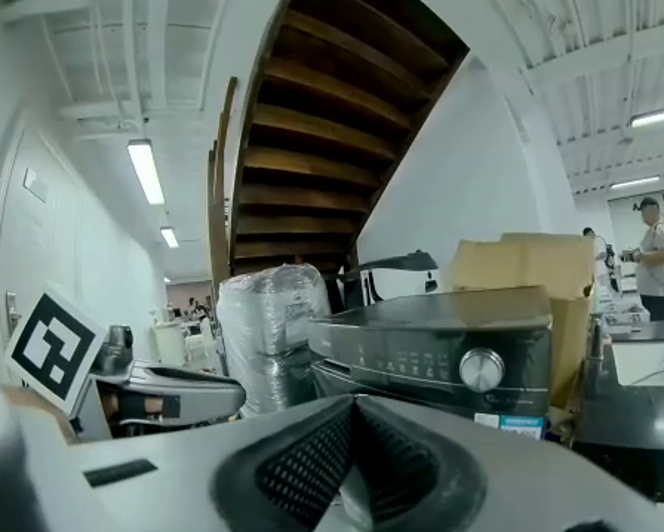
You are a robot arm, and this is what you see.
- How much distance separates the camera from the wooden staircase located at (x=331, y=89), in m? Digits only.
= 1.18
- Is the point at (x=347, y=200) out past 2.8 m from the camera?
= No
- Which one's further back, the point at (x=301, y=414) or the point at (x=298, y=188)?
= point at (x=298, y=188)
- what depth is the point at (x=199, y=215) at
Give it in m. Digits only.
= 3.43
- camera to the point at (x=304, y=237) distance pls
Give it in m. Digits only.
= 2.13
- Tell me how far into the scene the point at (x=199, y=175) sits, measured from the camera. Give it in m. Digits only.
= 2.44
